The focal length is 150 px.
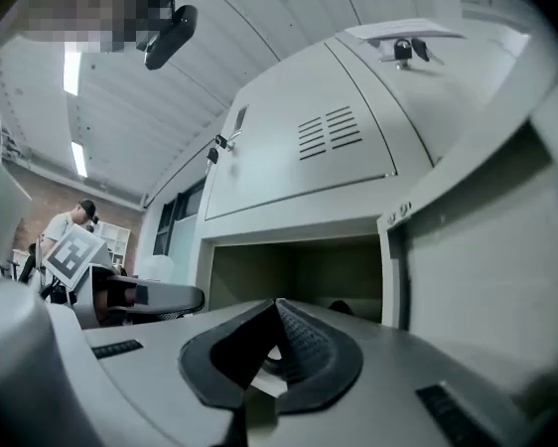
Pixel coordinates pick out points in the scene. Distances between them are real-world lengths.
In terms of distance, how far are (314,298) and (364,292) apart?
173 millimetres

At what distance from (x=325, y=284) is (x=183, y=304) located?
459 mm

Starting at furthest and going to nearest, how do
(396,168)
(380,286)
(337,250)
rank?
(337,250)
(380,286)
(396,168)

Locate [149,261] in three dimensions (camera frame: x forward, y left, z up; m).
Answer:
(0.978, 1.061, -0.312)

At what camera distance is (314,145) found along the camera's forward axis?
0.15 metres

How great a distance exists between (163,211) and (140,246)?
1.04 m

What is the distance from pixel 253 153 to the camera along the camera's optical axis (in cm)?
21.1

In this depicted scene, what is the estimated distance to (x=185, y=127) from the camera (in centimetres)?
154.5

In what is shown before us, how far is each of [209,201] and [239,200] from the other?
0.09 m

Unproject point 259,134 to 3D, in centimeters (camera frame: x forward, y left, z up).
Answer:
(21.8, 3.0, 14.2)

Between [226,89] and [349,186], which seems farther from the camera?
[226,89]

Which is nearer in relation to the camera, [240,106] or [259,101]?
[259,101]

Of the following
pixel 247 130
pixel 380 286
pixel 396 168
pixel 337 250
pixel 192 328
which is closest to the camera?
pixel 192 328

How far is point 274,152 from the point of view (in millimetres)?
184

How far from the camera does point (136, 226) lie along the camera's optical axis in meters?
3.09

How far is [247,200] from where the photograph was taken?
0.614 ft

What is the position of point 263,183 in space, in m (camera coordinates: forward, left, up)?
(0.178, 0.019, 0.049)

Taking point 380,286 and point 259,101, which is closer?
point 259,101

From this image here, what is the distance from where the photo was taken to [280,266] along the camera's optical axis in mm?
462

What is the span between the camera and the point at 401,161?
9.7 centimetres

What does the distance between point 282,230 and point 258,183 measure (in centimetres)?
7.3

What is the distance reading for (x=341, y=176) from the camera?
125 mm

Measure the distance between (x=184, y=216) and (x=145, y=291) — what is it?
288.8 cm
